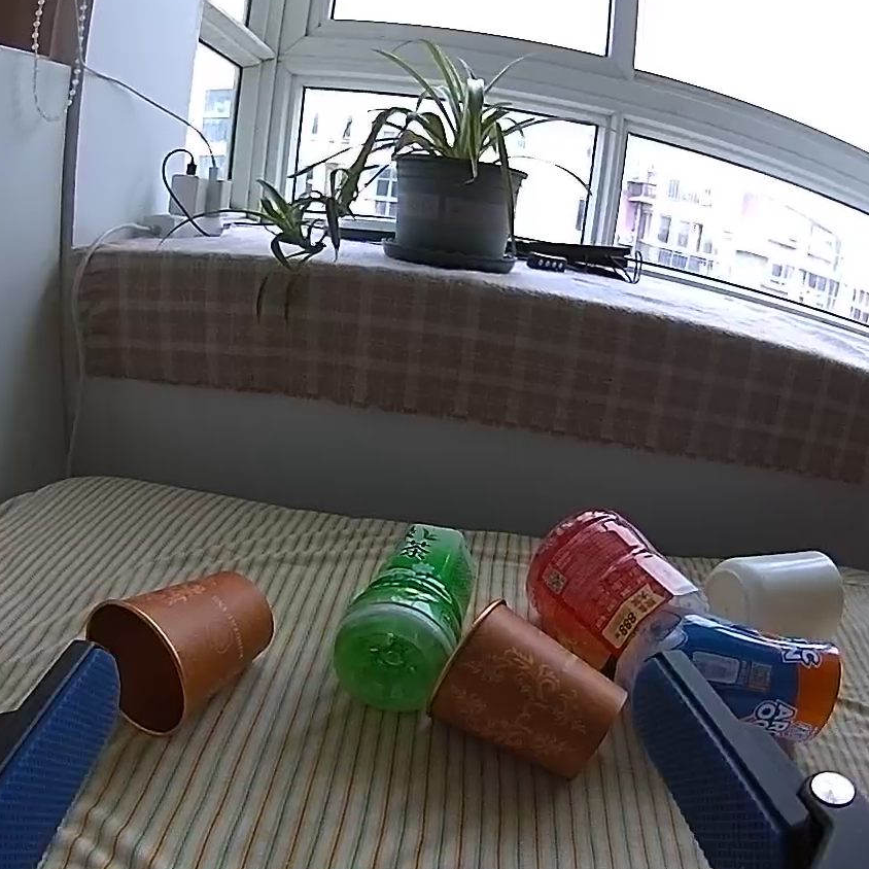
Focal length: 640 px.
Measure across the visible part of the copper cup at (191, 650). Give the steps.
True size ≈ 5.8 cm
Endpoints: (161, 587), (214, 696)
Size in the image = sqrt((214 - 161)^2 + (696 - 587)^2) = 121 px
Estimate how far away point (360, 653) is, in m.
0.311
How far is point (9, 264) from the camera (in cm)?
48.4
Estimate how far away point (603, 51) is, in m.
1.033
